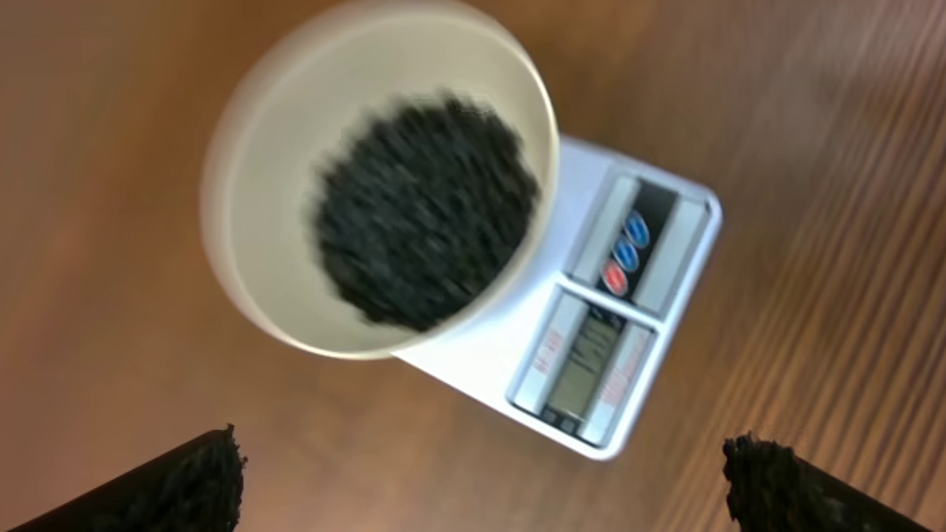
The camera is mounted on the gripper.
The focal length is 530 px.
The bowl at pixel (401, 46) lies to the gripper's left.
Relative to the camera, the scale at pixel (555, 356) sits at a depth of 27 cm.
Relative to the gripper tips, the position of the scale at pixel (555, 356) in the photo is higher.
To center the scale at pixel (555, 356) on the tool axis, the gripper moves 3 cm right and 9 cm down.
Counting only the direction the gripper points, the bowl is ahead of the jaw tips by 22 cm.
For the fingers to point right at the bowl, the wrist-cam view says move up.
